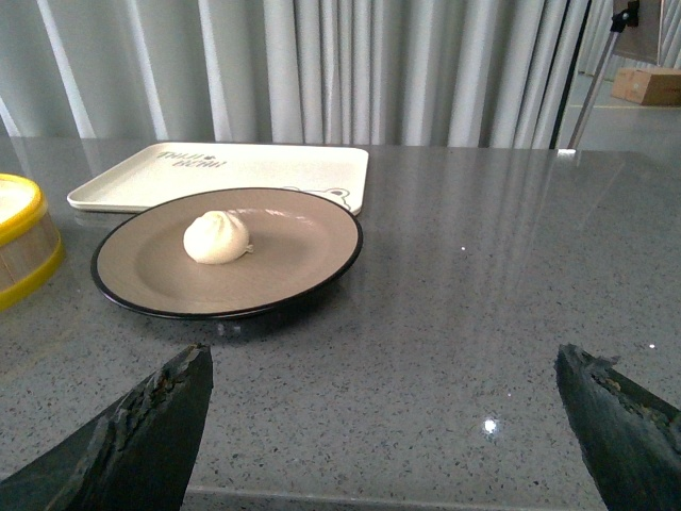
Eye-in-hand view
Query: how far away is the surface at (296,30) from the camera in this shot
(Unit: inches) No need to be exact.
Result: Roughly 28 in
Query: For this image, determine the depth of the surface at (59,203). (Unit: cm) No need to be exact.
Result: Roughly 56 cm
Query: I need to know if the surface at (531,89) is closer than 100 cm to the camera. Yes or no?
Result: Yes
